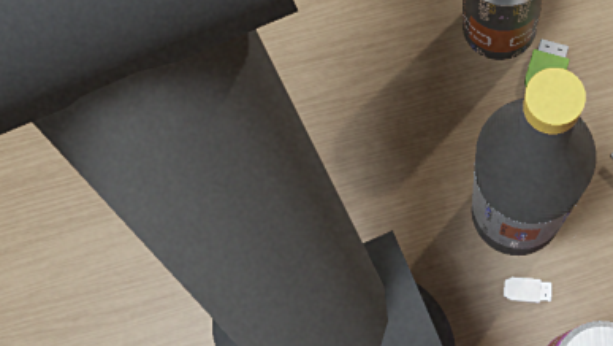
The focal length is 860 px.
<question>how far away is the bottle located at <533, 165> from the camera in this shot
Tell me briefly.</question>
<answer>Looks like 48.5cm.</answer>
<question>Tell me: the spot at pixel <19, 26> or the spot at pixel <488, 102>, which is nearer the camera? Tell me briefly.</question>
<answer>The nearer one is the spot at pixel <19, 26>.</answer>
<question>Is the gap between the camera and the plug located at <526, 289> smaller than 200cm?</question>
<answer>Yes</answer>
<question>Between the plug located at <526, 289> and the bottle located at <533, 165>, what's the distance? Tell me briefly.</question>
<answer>Just about 22.8cm.</answer>
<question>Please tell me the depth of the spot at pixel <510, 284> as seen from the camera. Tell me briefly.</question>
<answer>Maybe 68.7cm.</answer>
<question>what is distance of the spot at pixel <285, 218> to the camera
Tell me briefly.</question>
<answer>Maybe 33.9cm.</answer>
